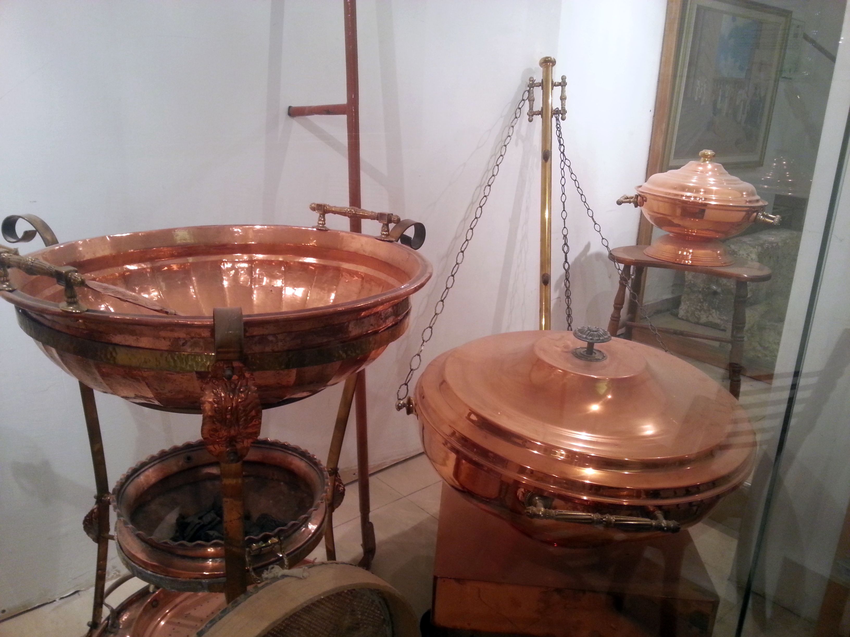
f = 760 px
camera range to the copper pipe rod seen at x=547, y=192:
132 centimeters
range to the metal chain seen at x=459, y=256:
143 centimeters
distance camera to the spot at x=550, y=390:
89 centimeters
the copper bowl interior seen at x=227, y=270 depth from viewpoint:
95 centimeters
